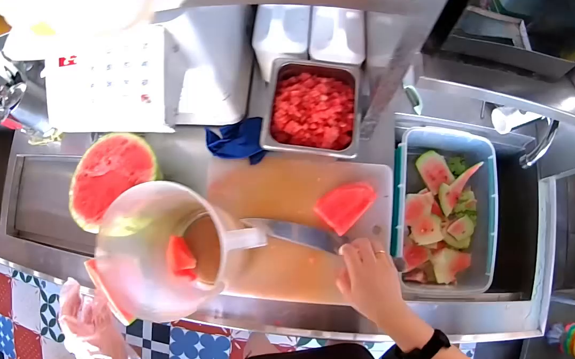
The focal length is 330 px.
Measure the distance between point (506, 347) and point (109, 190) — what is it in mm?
1759

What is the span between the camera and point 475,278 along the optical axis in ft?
2.245

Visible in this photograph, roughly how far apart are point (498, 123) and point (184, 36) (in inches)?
25.90

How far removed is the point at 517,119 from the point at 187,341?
1.593 m

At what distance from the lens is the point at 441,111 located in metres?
0.684

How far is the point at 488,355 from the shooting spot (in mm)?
1267

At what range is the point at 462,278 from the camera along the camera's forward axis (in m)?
0.737

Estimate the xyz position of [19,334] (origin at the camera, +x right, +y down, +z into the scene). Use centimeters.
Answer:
(-189.7, 107.5, 154.4)

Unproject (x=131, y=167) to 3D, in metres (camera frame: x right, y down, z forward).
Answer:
(-0.290, -0.026, 0.565)

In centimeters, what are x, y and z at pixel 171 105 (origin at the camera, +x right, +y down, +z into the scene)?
(-14.3, -9.3, 38.5)

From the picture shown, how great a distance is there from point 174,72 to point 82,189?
0.363m

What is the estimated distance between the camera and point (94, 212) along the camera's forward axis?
0.544 meters

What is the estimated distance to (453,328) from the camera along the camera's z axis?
2.214 m

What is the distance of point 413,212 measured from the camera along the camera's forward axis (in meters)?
0.770

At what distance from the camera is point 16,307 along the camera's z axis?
60.04 inches

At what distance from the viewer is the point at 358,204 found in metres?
0.635
